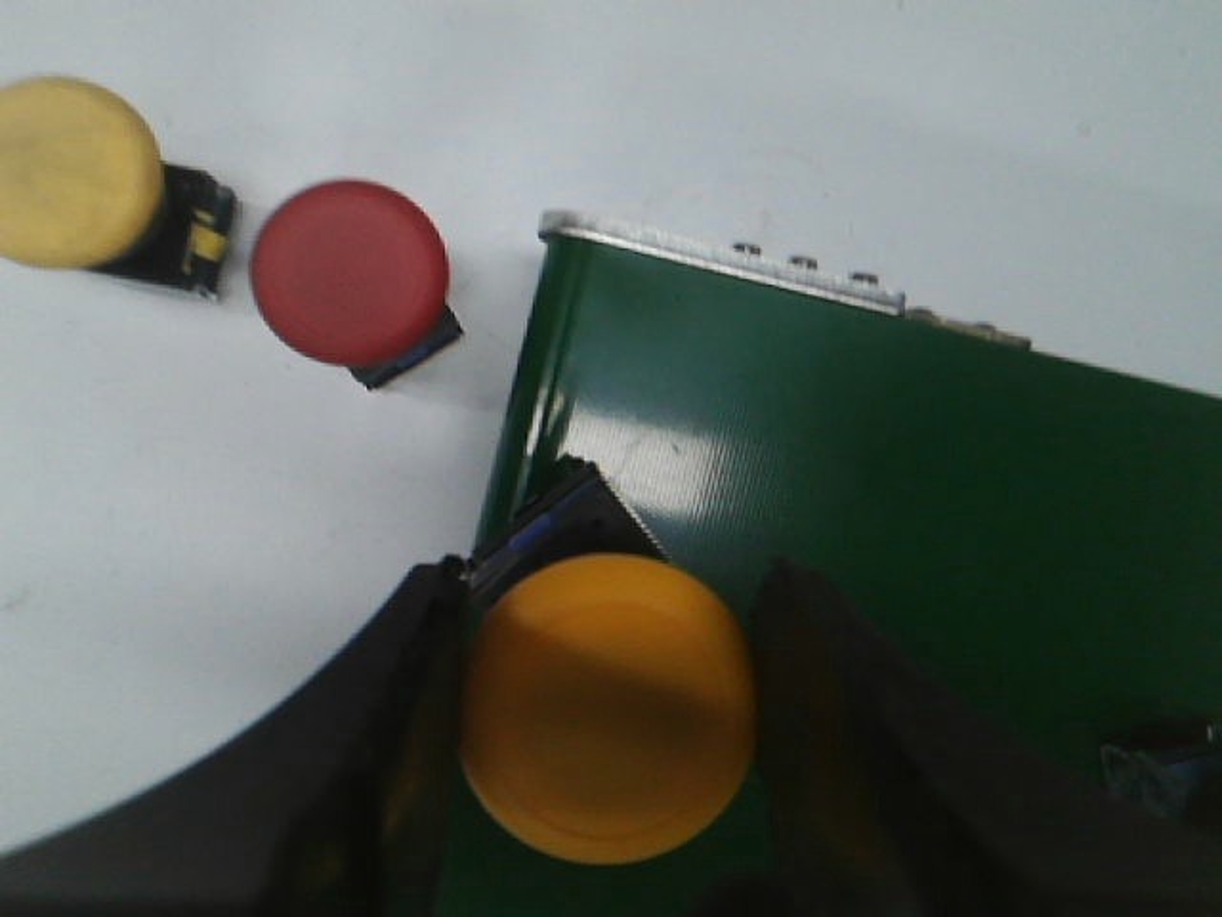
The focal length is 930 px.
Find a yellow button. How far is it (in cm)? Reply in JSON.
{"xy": [83, 182], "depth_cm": 18.1}
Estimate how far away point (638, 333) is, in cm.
20.1
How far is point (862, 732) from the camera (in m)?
0.09
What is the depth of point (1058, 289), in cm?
29.3
